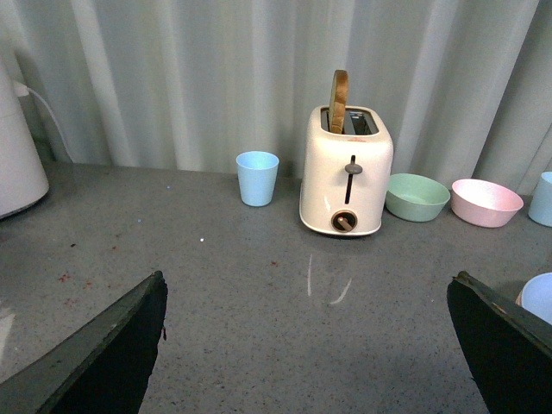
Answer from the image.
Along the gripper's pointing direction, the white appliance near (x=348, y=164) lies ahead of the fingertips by 37.5 cm.
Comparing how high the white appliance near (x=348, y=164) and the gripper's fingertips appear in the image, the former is higher.
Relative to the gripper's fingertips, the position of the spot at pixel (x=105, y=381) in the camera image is lower.
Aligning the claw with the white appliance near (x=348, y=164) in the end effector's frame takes 9.3 cm to the right and 11.4 cm down.
